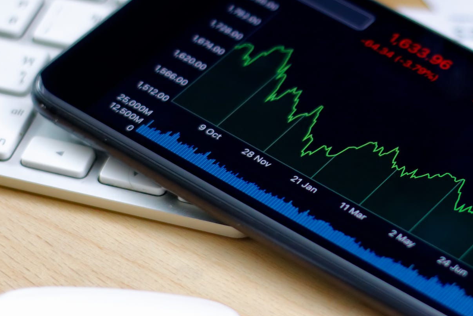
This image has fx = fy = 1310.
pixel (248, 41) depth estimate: 27 cm
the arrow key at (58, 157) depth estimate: 26 cm
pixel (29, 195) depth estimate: 27 cm
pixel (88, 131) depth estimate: 26 cm
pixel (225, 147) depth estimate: 26 cm
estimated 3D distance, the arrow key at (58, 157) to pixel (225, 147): 4 cm
